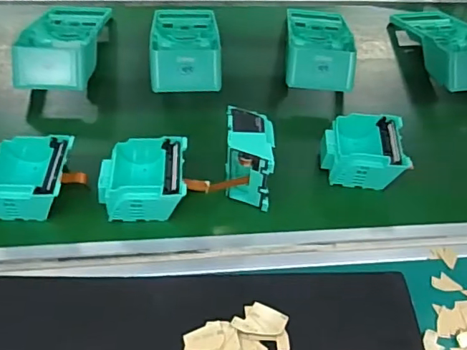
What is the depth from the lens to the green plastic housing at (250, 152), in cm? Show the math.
Edges: (251, 111), (249, 205)
Actual size parallel to the image plane ≈ 9.0 cm
Apparent size = sqrt((251 - 249)^2 + (205 - 111)^2) = 94 px
Focal length ≈ 490 px
Distance from the camera = focal length * actual size / apparent size = 490 * 9.0 / 94 = 46.9 cm
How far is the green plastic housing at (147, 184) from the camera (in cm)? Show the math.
Edges: (97, 184), (186, 184)
Actual size parallel to the image plane ≈ 8.4 cm
Apparent size = 186 - 97 = 89 px
Distance from the camera = focal length * actual size / apparent size = 490 * 8.4 / 89 = 46.2 cm
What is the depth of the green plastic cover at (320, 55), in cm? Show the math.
Edges: (320, 11), (320, 91)
Actual size parallel to the image plane ≈ 10.1 cm
Apparent size = 91 - 11 = 80 px
Distance from the camera = focal length * actual size / apparent size = 490 * 10.1 / 80 = 61.9 cm
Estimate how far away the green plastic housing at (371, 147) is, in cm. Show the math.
Edges: (319, 162), (412, 162)
Actual size parallel to the image plane ≈ 9.7 cm
Apparent size = 412 - 319 = 93 px
Distance from the camera = focal length * actual size / apparent size = 490 * 9.7 / 93 = 51.1 cm
